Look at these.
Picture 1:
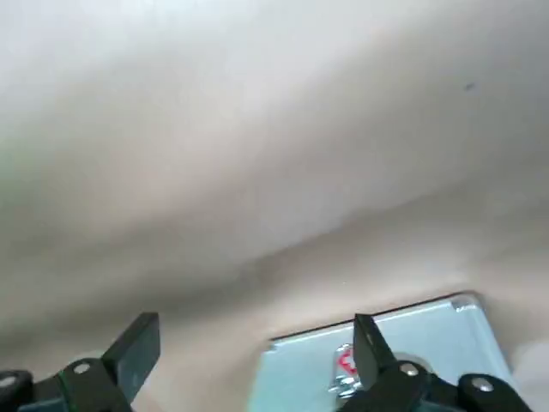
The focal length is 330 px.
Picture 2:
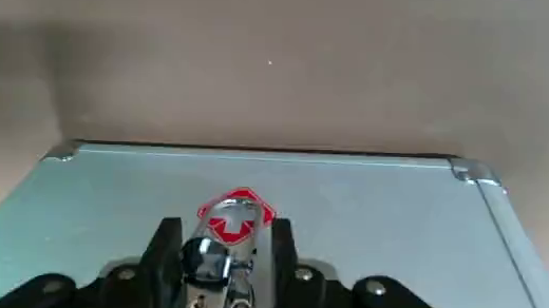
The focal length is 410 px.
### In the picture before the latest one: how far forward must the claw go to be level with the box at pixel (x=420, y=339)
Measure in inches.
5.5 inches

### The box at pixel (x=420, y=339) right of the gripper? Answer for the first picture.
yes

